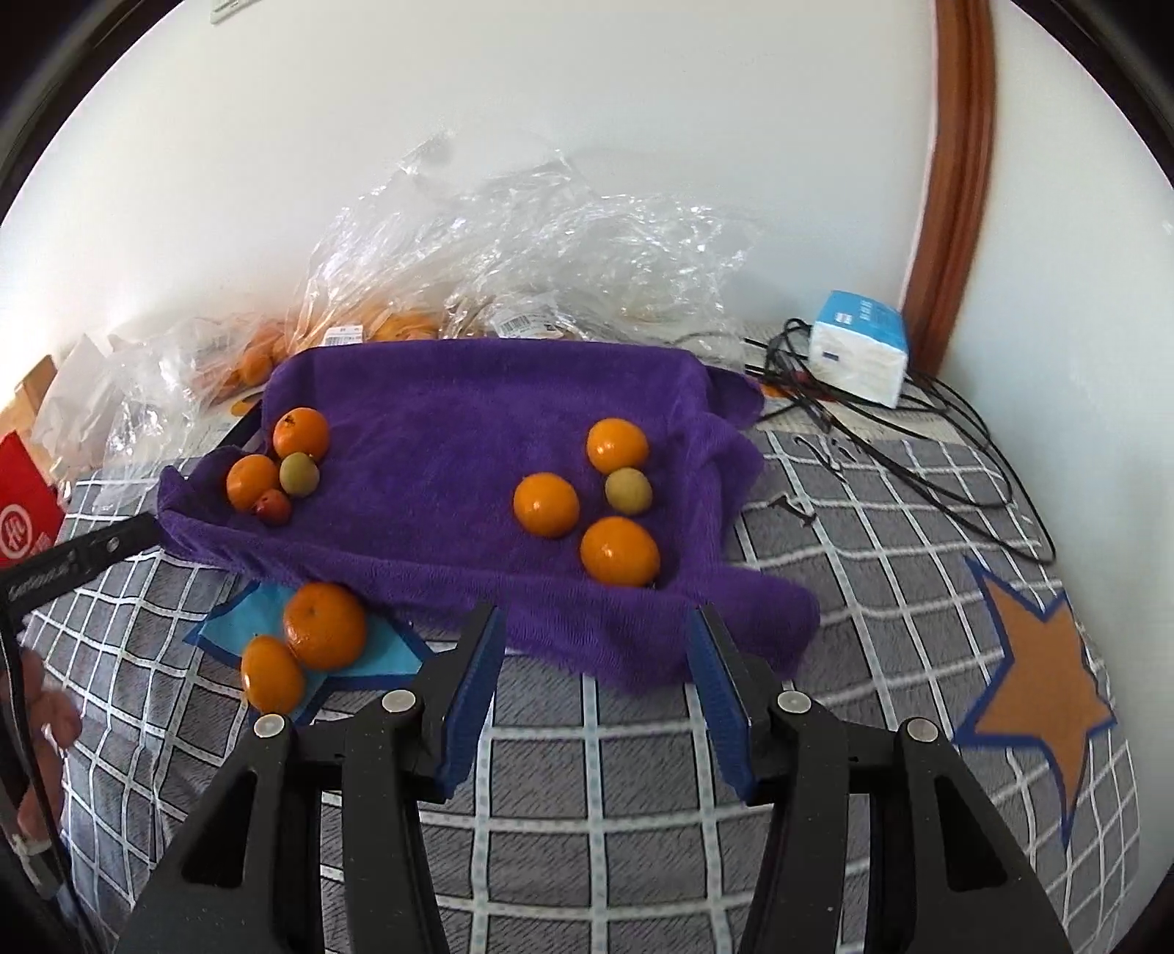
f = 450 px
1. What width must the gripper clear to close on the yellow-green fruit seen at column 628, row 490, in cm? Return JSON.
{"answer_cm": 2.3}
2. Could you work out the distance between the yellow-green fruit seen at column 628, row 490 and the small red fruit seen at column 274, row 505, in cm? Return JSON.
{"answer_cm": 20.8}
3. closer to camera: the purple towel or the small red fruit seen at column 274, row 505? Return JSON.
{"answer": "small red fruit"}
